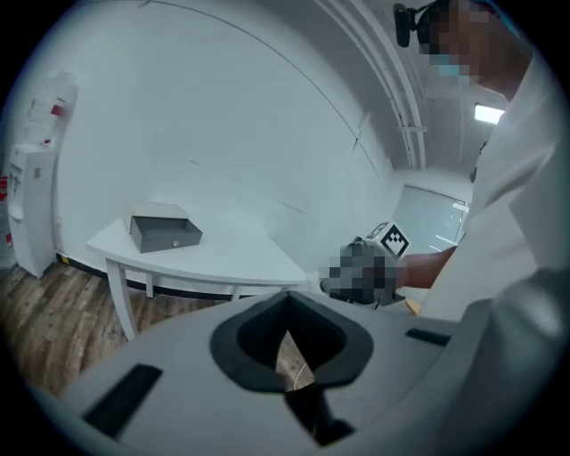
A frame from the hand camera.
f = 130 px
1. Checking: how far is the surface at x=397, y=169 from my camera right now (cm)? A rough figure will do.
I'd say 166cm.
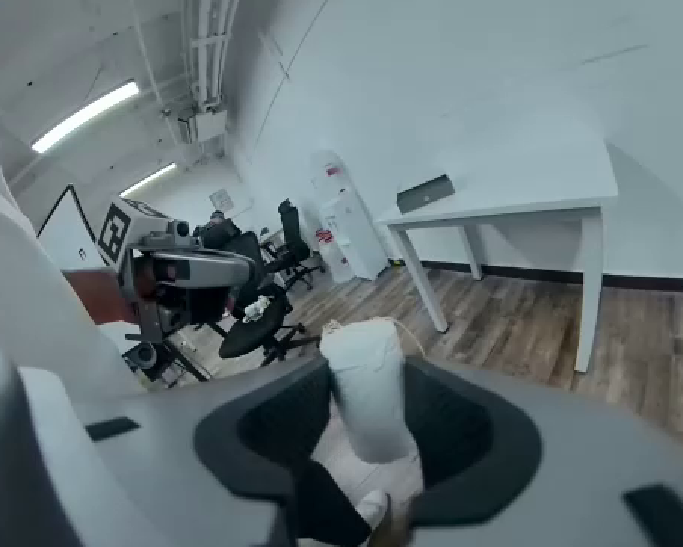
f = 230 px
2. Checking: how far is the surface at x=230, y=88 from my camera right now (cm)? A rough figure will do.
I'd say 247cm.
